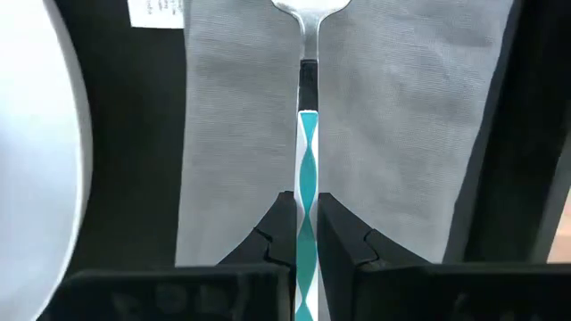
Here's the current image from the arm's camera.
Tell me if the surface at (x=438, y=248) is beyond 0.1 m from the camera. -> Yes.
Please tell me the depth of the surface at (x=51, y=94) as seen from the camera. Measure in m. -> Estimated at 0.119 m.
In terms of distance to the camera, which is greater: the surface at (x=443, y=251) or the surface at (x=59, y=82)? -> The surface at (x=443, y=251), I'd say.
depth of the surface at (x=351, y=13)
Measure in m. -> About 0.117 m from the camera.
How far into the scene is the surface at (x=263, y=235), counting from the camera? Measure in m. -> Depth: 0.071 m.
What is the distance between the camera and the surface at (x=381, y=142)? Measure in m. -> The camera is 0.130 m from the surface at (x=381, y=142).
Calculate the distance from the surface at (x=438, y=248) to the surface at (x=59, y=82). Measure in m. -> It comes to 0.190 m.
